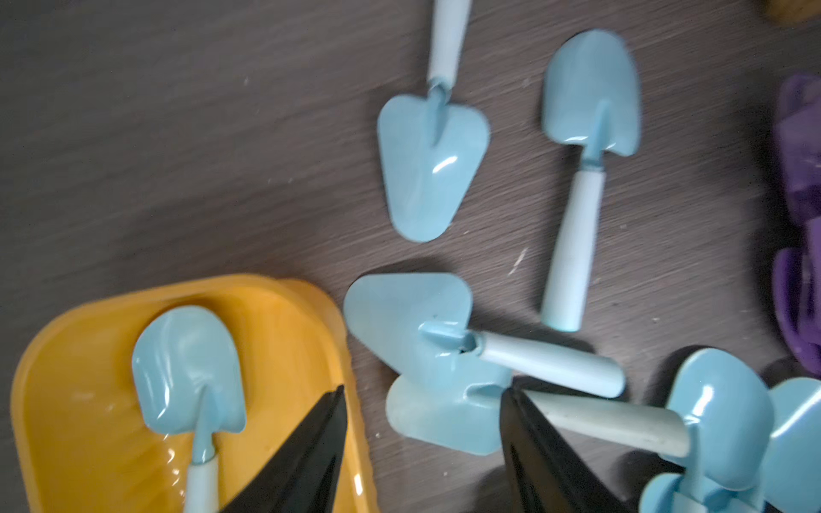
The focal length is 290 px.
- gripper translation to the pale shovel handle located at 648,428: Right by 14.6 centimetres / down by 9.1 centimetres / forward by 5.1 centimetres
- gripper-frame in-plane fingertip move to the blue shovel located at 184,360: Left by 14.2 centimetres / down by 4.9 centimetres
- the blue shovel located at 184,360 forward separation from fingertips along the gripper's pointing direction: 6.4 centimetres
